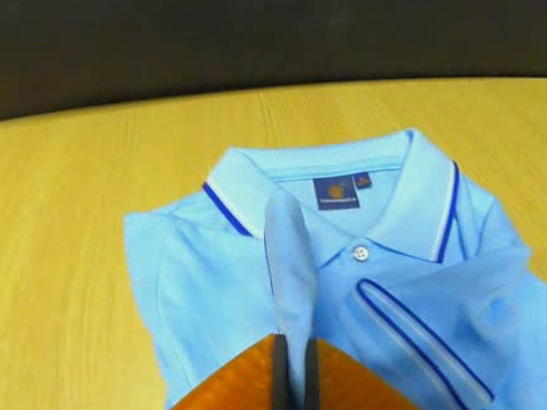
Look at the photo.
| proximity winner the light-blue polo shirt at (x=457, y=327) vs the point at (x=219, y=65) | light-blue polo shirt at (x=457, y=327) |
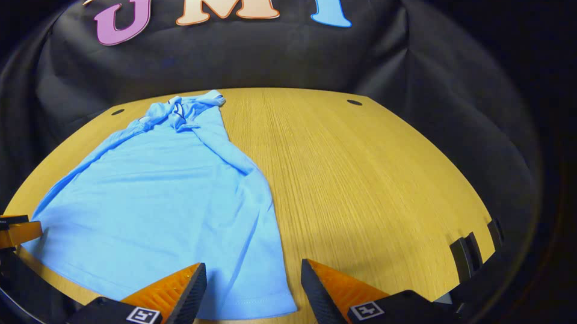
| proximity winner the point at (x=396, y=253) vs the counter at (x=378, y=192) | point at (x=396, y=253) |
